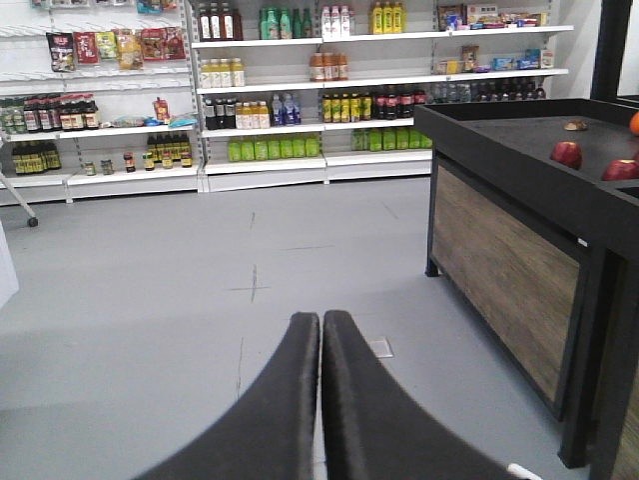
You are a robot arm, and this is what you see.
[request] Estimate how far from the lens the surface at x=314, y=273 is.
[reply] About 2.32 m
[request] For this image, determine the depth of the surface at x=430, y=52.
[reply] About 3.81 m
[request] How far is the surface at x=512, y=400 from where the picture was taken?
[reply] About 1.47 m
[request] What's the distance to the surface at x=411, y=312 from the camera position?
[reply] About 1.96 m
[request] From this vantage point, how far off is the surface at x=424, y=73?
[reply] About 3.87 m
